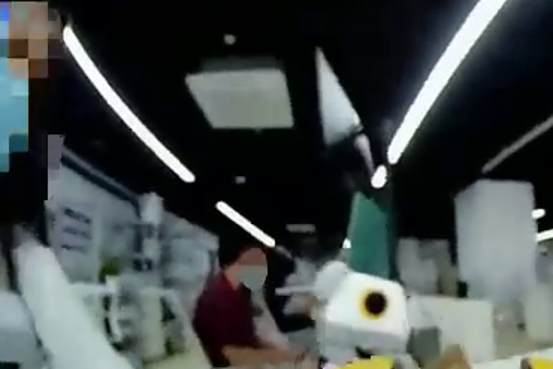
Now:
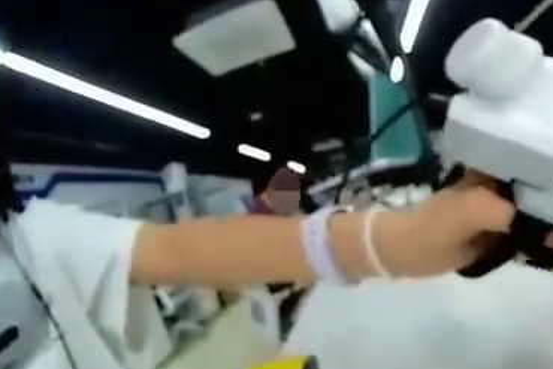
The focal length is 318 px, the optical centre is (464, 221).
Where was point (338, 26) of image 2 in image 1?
[335, 137]
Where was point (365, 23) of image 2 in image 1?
[361, 137]
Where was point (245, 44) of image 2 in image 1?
[248, 107]
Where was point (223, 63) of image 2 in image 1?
[224, 118]
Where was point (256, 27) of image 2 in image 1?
[262, 95]
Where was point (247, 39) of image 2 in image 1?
[251, 104]
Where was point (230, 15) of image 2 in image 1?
[242, 74]
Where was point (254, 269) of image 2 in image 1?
moved
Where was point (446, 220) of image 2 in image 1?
out of view
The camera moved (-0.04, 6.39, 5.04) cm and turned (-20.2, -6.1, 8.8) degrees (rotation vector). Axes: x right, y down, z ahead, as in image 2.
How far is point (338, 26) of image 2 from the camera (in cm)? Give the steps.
Same point in image 1: (335, 137)
Lens distortion: too large to triangulate
Estimated depth ≈ 65.7 cm
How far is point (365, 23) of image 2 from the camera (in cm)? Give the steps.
Same point in image 1: (361, 137)
Lens distortion: too large to triangulate
Estimated depth ≈ 89.3 cm
